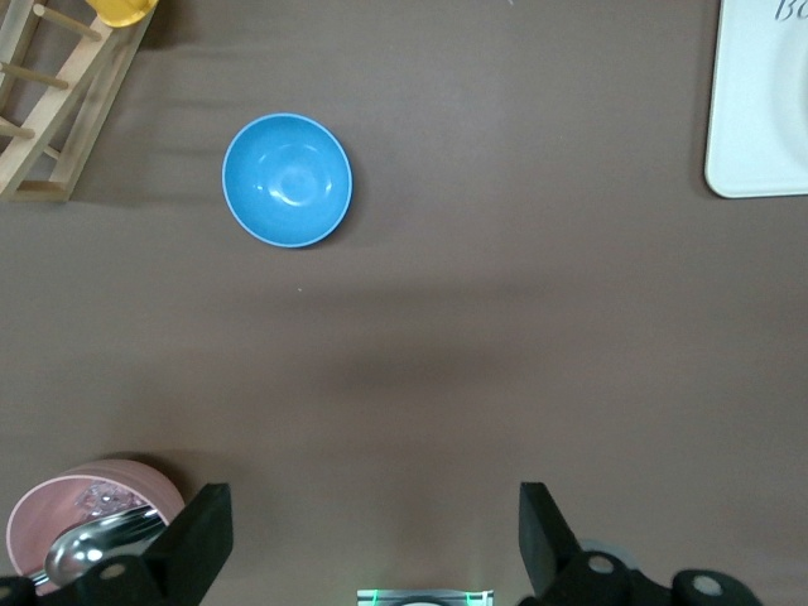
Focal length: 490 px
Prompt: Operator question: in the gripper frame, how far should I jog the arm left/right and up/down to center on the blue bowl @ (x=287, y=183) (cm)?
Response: left 12 cm, then up 17 cm

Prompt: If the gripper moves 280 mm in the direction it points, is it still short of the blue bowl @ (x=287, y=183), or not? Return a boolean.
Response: true

